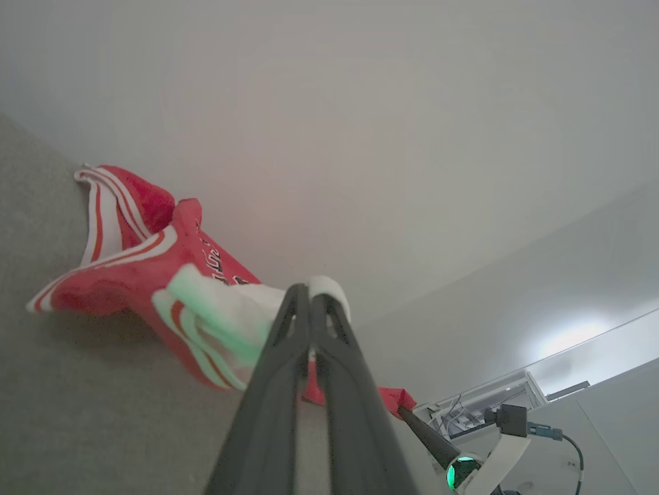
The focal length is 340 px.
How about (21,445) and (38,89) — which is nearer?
(21,445)

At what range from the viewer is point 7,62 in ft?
0.918

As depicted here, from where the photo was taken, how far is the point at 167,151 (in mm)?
375

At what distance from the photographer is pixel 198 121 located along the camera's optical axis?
35.9 cm

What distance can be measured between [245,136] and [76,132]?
177 mm

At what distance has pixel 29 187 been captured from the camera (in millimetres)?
194

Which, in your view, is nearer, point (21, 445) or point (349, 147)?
point (21, 445)

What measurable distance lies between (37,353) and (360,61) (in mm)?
364

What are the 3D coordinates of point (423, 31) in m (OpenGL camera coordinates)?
(0.100, 0.228, -0.352)

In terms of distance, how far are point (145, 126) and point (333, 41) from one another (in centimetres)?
21.8

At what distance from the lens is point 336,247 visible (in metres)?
0.552

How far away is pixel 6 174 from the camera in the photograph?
7.29 inches

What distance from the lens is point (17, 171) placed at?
193 millimetres

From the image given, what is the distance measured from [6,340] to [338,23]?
35.5cm

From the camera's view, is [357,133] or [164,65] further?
[357,133]

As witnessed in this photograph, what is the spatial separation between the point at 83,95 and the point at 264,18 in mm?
195

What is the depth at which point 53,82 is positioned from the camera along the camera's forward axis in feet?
0.981

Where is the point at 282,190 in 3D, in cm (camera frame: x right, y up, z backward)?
(-6.4, 7.6, -45.2)

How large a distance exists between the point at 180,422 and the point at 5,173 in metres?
0.182

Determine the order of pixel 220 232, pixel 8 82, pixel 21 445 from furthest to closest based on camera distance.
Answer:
1. pixel 220 232
2. pixel 8 82
3. pixel 21 445

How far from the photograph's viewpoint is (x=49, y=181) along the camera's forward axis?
0.691 feet

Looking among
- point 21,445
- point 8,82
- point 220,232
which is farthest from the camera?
point 220,232

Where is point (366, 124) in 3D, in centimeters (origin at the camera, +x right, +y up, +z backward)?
(4.5, 15.0, -40.9)
